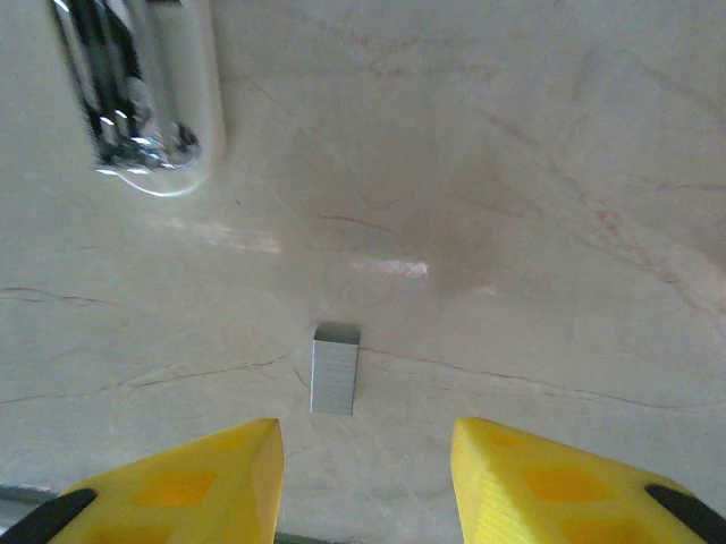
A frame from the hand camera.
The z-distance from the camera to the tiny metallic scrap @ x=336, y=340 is 12.3 cm.
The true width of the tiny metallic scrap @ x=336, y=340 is 1.2 cm.
